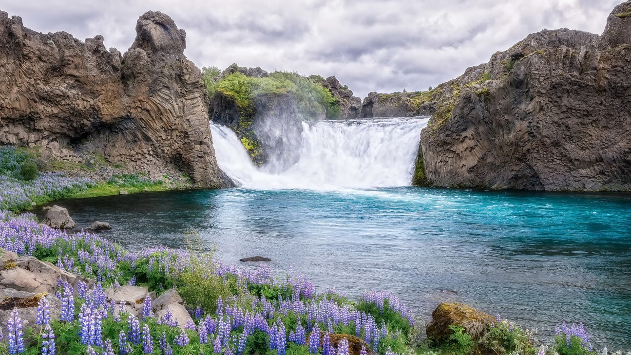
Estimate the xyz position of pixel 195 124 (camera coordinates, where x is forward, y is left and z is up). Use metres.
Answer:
(42.51, 11.36, 4.97)

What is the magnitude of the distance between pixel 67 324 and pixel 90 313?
0.91ft

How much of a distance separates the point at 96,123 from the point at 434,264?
33.8 meters

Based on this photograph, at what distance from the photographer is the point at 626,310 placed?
31.6 feet

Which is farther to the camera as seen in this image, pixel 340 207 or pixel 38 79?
pixel 38 79

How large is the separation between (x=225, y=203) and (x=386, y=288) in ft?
67.0

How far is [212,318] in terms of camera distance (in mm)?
6982

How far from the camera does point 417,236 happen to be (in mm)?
18330

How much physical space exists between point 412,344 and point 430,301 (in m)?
2.85

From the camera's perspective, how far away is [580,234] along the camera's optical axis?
18361 mm

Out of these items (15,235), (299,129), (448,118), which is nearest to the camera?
(15,235)

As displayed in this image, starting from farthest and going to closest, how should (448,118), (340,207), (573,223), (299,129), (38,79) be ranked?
1. (299,129)
2. (448,118)
3. (38,79)
4. (340,207)
5. (573,223)

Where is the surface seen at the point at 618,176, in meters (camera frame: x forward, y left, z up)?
(36.21, -24.64, 0.08)

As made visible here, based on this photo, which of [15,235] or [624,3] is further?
[624,3]

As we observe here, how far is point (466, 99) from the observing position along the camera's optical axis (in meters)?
39.5

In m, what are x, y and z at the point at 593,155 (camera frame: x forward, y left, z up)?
(36.41, -22.71, 1.79)

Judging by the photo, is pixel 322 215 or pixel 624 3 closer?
pixel 322 215

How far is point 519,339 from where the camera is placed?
777cm

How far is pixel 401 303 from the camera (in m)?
9.73

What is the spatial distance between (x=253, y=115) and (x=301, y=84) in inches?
685

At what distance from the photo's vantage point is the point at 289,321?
7152 mm

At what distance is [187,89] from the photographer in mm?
42756

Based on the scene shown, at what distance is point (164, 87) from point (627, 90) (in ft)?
127
